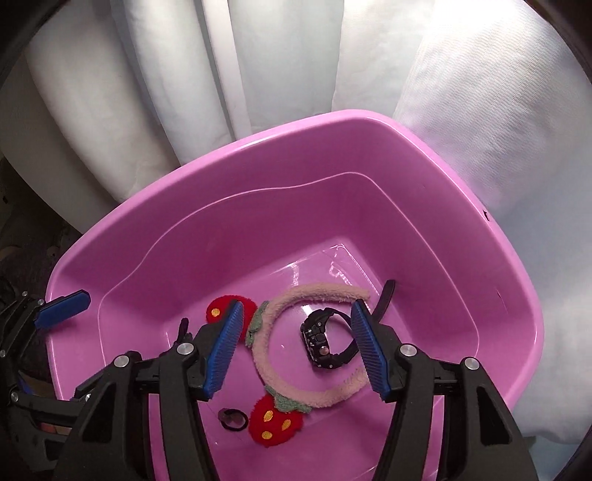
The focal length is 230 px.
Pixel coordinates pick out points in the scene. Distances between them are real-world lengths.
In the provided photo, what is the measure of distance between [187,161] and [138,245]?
211 millimetres

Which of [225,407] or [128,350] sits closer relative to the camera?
[128,350]

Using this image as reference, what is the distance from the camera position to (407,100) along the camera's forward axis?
0.460ft

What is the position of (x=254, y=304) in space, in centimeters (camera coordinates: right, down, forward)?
(-4.9, 6.2, 26.0)

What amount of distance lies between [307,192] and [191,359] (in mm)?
184

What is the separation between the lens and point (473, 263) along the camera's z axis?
0.135 m

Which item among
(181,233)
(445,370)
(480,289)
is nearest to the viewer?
(445,370)

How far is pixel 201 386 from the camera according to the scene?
6.2 cm

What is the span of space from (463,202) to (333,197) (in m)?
0.139

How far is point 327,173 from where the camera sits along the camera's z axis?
0.678 feet

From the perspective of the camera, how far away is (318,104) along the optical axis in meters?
0.328

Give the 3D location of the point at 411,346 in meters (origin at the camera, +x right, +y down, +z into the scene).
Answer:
(0.044, 0.036, 0.074)

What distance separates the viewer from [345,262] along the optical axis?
30.5 centimetres

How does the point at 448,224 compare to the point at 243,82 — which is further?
the point at 243,82

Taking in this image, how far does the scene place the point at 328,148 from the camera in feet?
0.590

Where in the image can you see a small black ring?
(232, 419)

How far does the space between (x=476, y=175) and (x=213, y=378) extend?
0.187 metres

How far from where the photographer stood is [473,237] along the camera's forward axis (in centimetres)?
12.8
